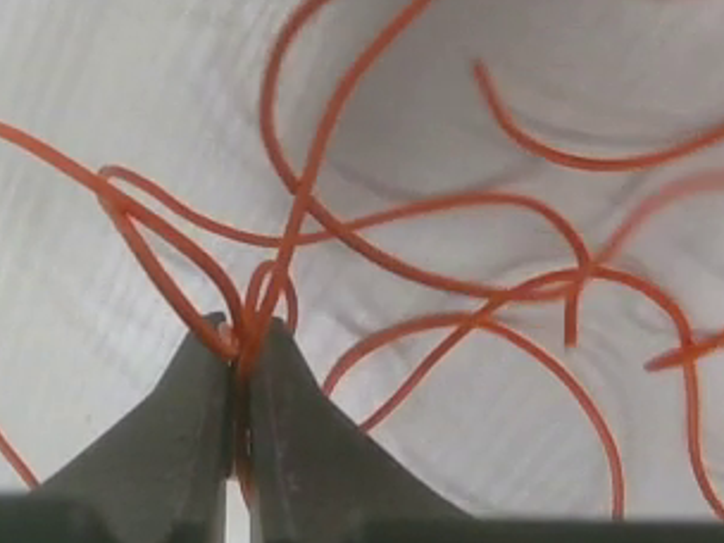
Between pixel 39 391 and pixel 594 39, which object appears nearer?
pixel 594 39

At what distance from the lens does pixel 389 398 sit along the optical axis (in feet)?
0.620

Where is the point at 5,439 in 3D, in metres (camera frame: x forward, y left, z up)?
(0.212, 0.084, -0.040)

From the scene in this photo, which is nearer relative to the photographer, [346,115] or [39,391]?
[346,115]

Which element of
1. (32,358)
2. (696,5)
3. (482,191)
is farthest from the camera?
(32,358)

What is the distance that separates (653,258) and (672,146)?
0.021 metres

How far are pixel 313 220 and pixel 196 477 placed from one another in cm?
8.9

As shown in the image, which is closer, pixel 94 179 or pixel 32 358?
pixel 94 179

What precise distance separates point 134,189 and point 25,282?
3.6cm

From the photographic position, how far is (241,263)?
17.6cm

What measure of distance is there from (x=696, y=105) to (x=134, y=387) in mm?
122

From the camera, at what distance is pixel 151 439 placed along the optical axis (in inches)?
3.67

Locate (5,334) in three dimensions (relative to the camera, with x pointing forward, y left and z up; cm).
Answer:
(19.5, 7.8, -1.4)

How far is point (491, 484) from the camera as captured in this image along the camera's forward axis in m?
0.197

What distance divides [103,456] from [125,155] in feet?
0.293

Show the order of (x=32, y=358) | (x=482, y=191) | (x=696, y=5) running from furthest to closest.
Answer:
(x=32, y=358)
(x=482, y=191)
(x=696, y=5)

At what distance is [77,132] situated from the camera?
0.544 ft

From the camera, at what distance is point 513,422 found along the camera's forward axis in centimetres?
18.8

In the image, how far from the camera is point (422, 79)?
6.01 inches

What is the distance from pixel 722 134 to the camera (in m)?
0.152

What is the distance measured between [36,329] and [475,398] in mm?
92

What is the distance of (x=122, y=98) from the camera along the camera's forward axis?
161 mm

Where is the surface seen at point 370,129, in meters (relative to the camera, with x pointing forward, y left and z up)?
(0.158, -0.001, 0.024)
